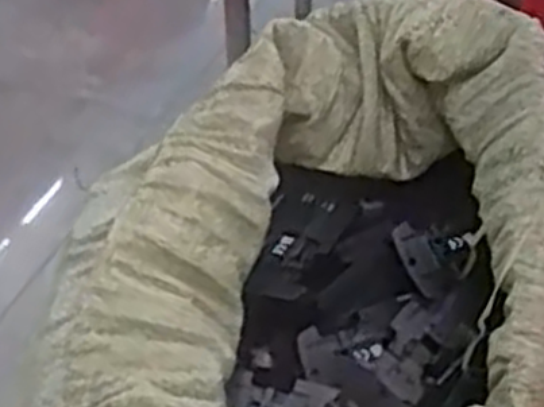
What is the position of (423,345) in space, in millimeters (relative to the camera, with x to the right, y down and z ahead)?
(81, 76, 566)

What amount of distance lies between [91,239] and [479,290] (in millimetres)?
215

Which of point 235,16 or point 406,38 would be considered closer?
point 406,38

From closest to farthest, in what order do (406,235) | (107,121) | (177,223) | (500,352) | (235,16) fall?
(500,352) → (177,223) → (406,235) → (235,16) → (107,121)

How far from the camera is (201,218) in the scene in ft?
1.75

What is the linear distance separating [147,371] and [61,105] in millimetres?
1227

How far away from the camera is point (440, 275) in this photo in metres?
0.57

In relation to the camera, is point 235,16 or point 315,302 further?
point 235,16

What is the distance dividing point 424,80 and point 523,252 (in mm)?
147

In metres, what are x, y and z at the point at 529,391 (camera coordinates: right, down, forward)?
(0.107, 0.078, 0.435)

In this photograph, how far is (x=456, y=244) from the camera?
57.0 centimetres

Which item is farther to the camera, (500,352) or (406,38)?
(406,38)

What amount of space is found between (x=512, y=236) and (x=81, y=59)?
4.311 ft

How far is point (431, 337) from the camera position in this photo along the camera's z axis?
0.57m

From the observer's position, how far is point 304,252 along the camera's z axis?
0.58 m

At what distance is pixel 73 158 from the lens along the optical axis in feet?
5.19

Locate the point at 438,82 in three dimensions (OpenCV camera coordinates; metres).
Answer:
(0.094, -0.068, 0.589)

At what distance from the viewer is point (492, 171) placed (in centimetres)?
53.3

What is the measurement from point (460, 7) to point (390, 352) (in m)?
0.19

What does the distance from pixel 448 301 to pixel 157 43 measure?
4.056 feet

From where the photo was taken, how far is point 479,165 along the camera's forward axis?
1.795 ft

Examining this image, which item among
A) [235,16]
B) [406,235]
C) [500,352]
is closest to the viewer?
[500,352]

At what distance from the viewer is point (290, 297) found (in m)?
0.55
